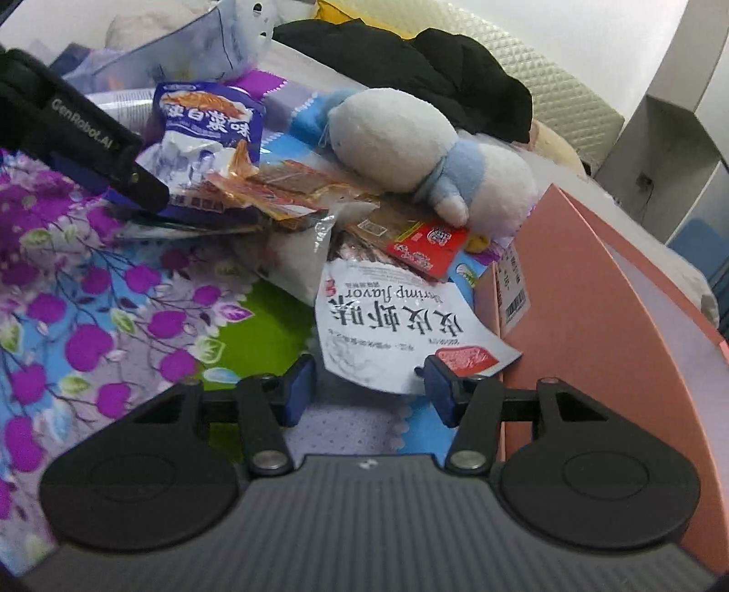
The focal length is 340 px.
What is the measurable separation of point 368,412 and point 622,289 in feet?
0.429

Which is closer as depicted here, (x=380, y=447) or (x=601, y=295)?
(x=601, y=295)

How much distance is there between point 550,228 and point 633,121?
204.9cm

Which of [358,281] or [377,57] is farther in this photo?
[377,57]

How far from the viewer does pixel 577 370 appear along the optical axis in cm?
11.9

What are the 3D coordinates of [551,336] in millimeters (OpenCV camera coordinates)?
(90, 27, 149)

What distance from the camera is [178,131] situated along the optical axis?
212mm

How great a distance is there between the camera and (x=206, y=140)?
0.227m

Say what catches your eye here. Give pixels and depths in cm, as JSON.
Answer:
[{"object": "pink box", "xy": [592, 296], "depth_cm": 13.0}, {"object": "shrimp snack bag", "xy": [397, 328], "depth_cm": 19.3}]

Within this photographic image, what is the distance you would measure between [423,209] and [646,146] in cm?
209.0

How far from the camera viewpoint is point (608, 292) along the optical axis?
4.72 inches

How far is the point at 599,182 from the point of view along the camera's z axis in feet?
5.359

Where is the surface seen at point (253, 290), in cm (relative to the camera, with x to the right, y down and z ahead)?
(-7.0, 0.5, 19.5)

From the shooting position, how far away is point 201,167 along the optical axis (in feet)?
0.724

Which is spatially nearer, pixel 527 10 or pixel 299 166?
pixel 299 166

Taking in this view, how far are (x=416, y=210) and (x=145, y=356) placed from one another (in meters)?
0.275

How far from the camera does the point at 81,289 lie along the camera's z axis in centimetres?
13.2

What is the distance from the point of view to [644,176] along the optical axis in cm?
151.5
